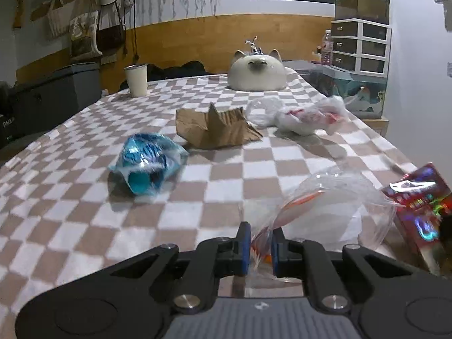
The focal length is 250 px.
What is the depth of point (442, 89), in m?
0.762
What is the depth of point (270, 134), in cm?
39.0
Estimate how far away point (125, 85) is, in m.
1.146
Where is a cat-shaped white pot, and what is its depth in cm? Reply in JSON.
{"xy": [254, 71], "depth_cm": 65.4}
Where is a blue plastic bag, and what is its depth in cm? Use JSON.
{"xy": [148, 159], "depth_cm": 23.7}
